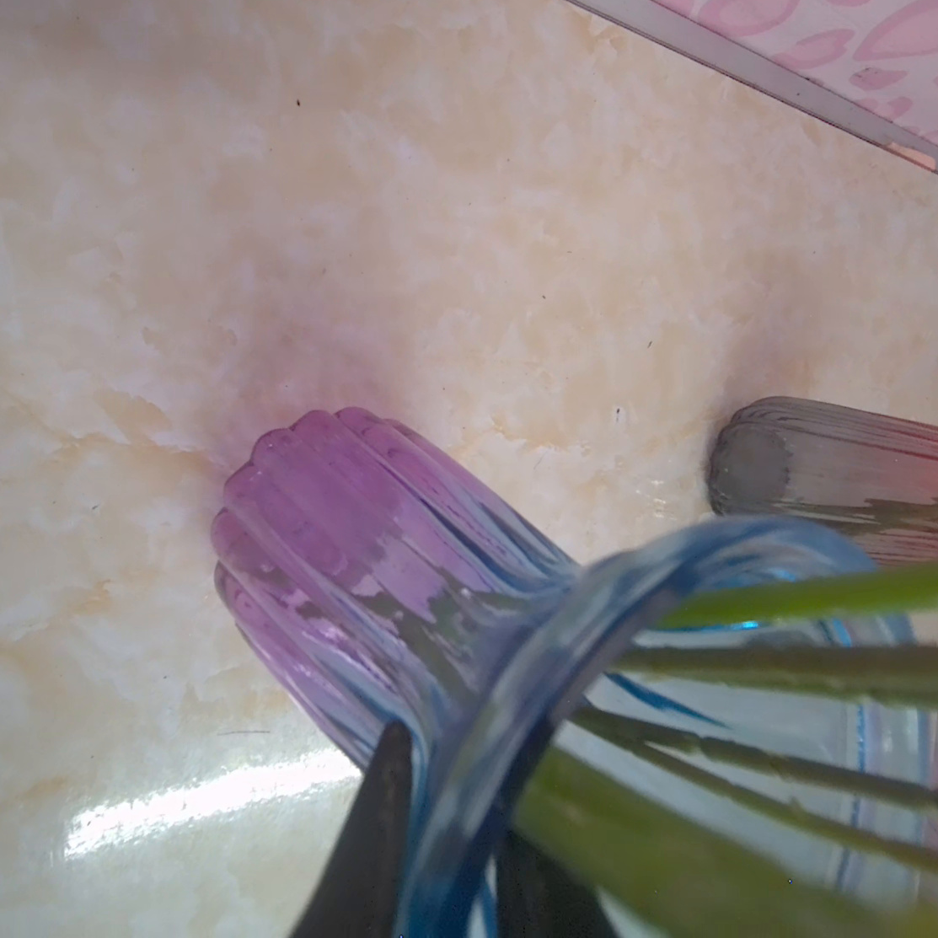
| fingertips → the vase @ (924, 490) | 31.5 centimeters |
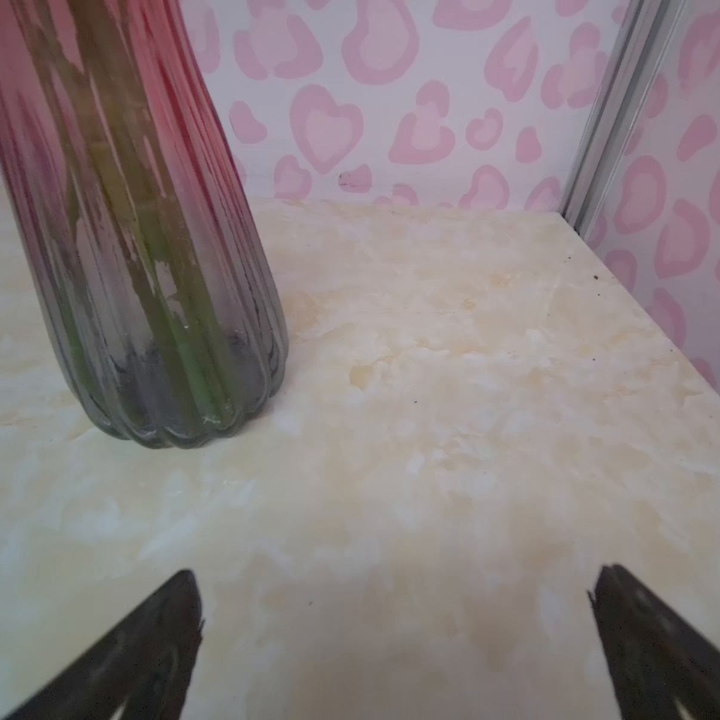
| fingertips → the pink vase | 13.6 centimeters |
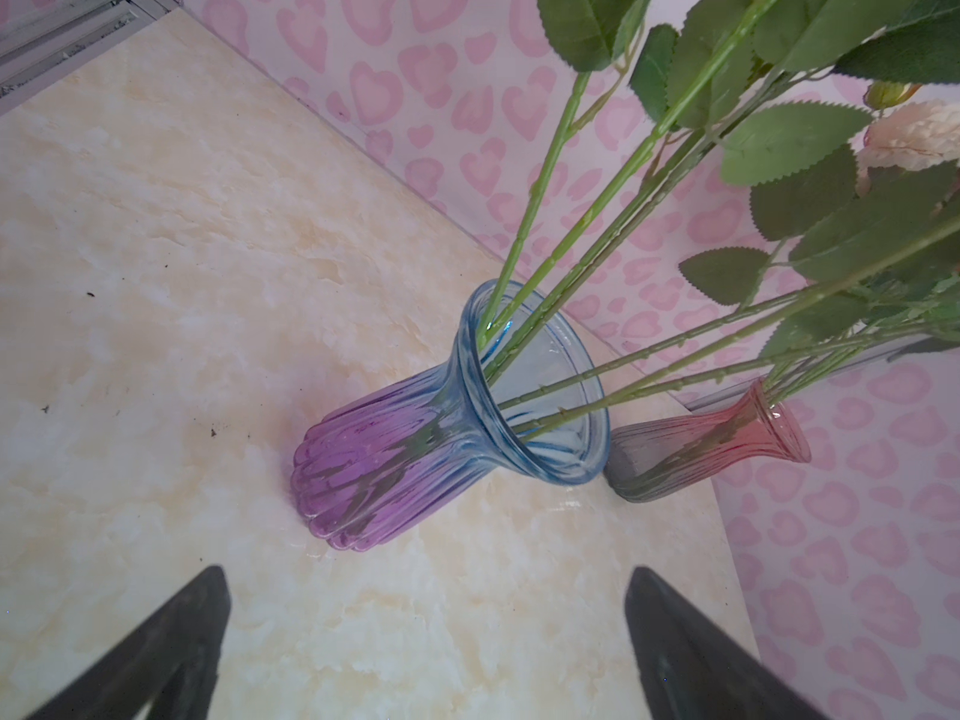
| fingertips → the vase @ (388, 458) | 14.6 centimeters |
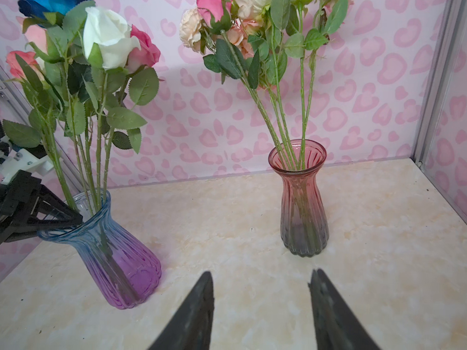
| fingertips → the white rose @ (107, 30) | 26.0 centimeters |
